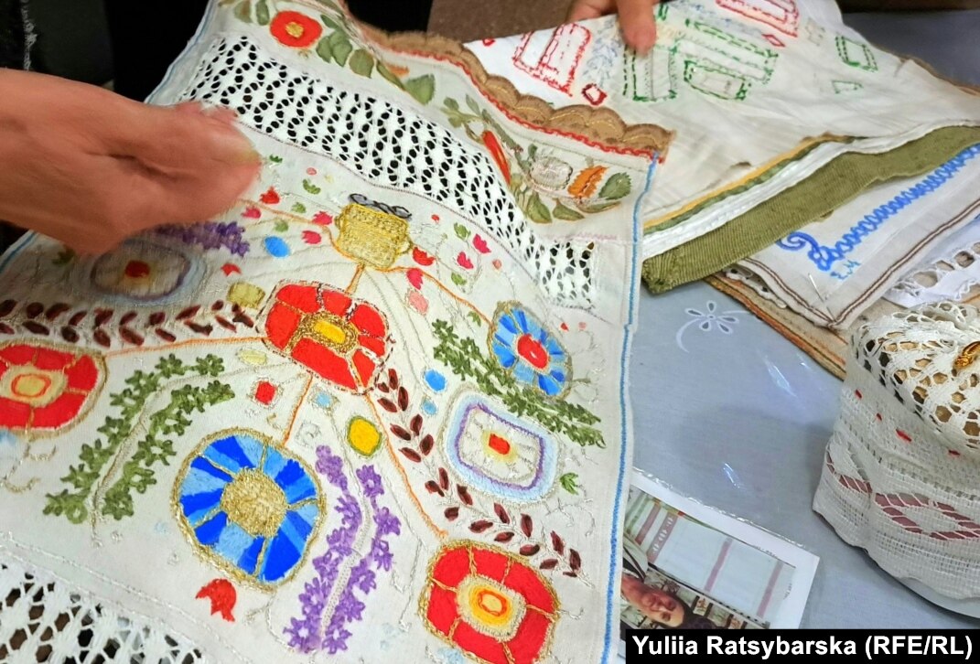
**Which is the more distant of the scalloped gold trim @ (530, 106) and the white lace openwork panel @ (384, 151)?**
scalloped gold trim

